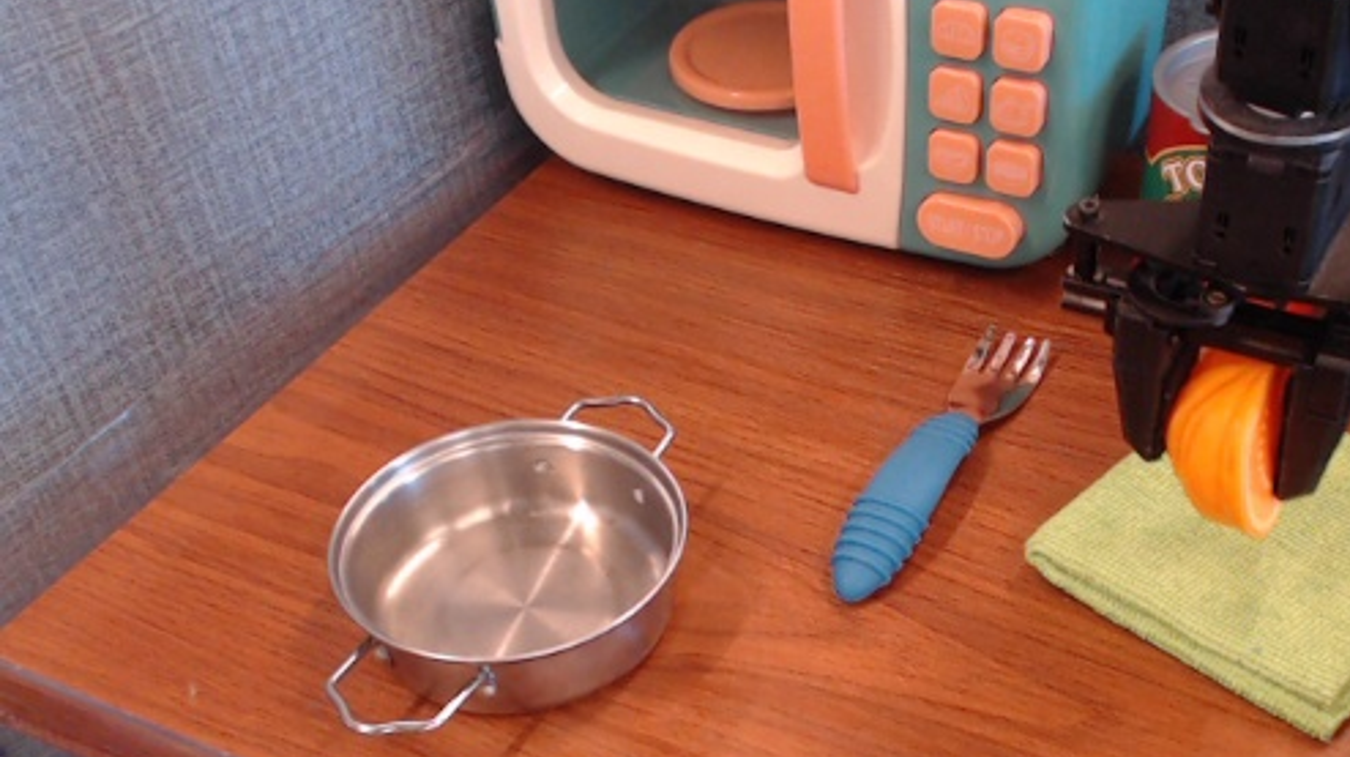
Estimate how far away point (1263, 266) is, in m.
0.404
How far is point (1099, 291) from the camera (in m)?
0.441
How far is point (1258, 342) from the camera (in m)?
0.427
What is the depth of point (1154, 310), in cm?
42.9
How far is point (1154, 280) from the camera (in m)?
0.429
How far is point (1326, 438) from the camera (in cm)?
42.5
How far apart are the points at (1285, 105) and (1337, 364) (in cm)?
6.7
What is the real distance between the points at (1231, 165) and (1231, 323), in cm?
4.9
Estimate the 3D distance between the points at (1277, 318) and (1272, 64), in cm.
7.5
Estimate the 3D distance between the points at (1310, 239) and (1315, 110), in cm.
3.4
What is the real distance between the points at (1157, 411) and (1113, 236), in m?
0.051
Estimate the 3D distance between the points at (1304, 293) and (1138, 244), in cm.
4.4
